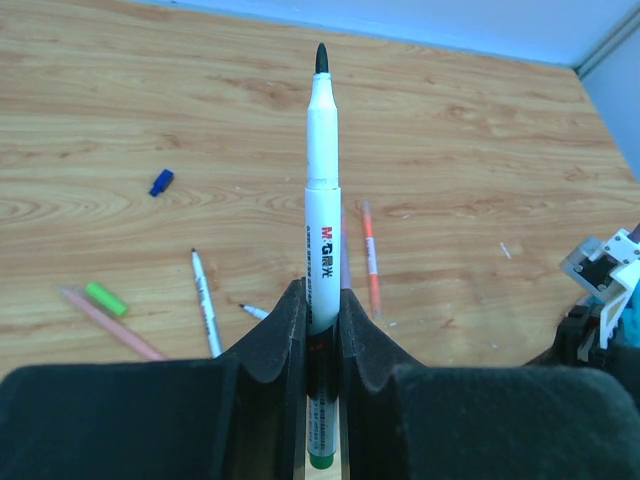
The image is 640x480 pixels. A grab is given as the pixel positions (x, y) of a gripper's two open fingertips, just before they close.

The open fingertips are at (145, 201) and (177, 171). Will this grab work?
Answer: Yes

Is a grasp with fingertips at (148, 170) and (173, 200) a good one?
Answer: Yes

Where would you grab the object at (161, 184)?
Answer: [[148, 179], [175, 192]]

